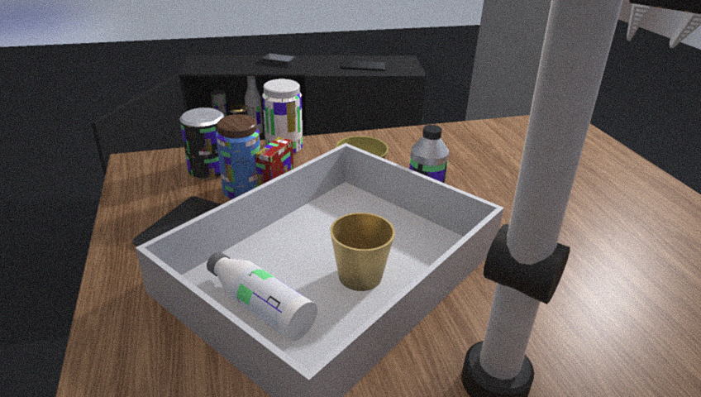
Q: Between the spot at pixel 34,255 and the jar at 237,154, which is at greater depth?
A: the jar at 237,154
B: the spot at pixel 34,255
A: B: the spot at pixel 34,255
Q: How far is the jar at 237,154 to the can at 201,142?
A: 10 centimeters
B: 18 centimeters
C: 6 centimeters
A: A: 10 centimeters
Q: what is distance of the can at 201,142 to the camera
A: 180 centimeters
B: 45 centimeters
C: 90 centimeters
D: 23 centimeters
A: C: 90 centimeters
